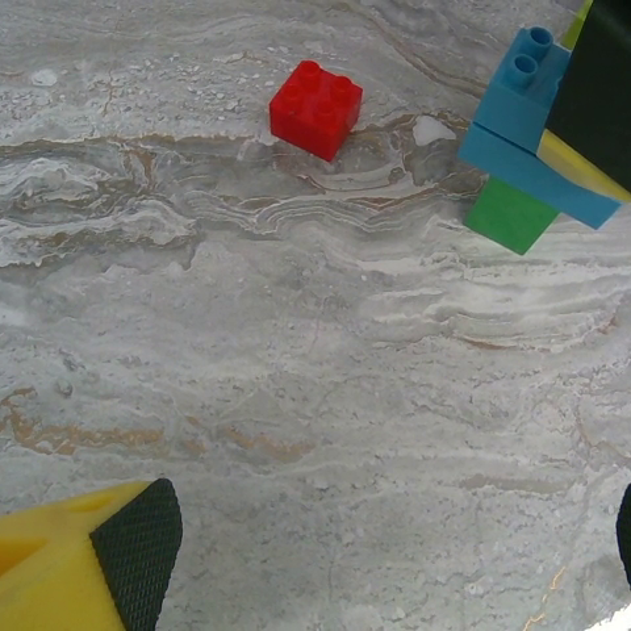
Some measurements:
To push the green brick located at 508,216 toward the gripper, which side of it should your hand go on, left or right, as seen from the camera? Right
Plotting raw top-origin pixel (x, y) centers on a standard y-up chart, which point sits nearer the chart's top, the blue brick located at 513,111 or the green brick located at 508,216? The green brick
